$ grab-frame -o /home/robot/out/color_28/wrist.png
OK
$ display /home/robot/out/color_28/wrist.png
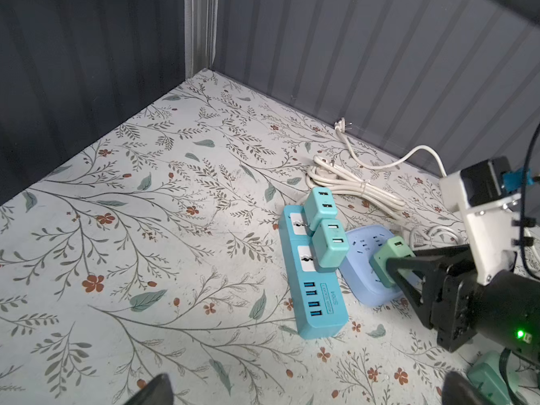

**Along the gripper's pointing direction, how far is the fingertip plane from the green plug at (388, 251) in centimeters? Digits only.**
21.5

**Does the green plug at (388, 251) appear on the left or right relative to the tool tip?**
right

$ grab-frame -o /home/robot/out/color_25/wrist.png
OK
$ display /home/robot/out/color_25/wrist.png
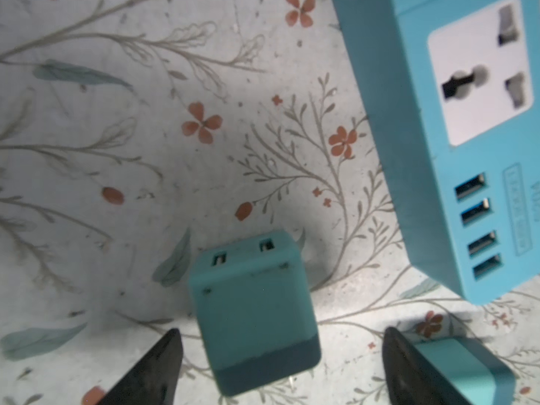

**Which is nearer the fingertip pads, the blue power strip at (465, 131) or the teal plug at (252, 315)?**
teal plug

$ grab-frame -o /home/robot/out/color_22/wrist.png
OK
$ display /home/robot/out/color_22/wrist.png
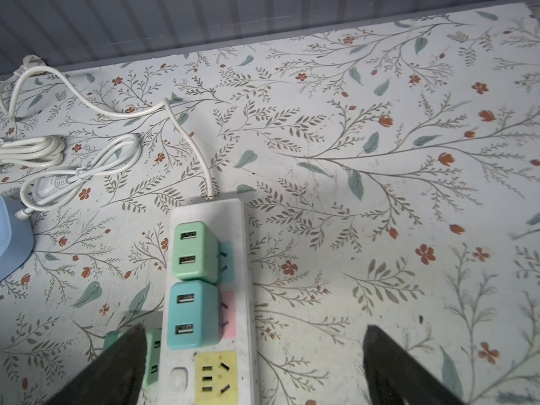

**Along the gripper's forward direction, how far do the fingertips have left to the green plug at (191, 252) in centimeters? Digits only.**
8.0

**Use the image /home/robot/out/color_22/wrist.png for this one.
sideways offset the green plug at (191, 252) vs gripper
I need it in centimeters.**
4.5 to the left

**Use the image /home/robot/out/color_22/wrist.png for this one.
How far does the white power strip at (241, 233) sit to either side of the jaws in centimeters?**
1.1 to the left

